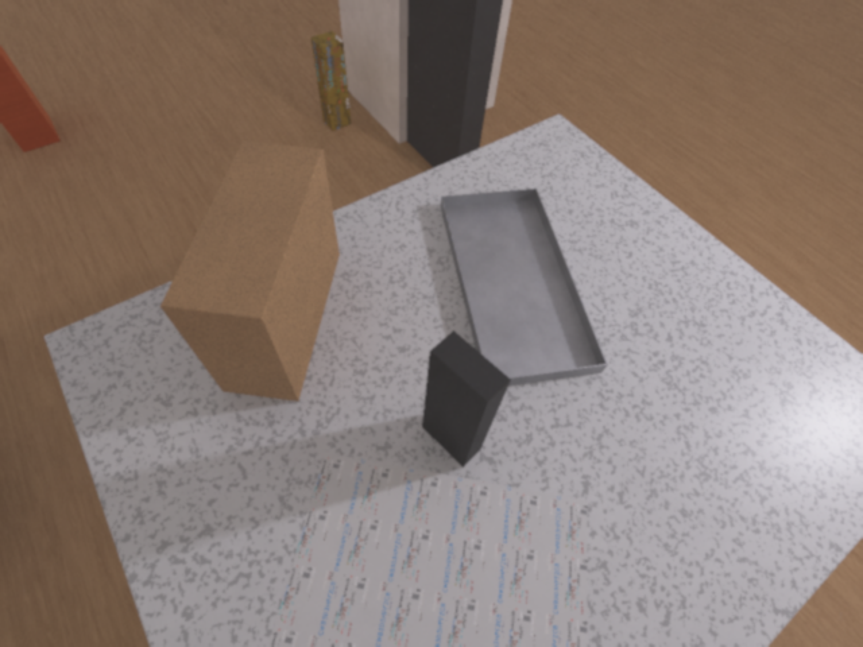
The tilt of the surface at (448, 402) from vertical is 0 deg.
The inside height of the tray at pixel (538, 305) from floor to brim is 0.02 m.
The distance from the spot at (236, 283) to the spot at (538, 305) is 0.40 m.
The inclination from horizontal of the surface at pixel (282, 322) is 90 deg.
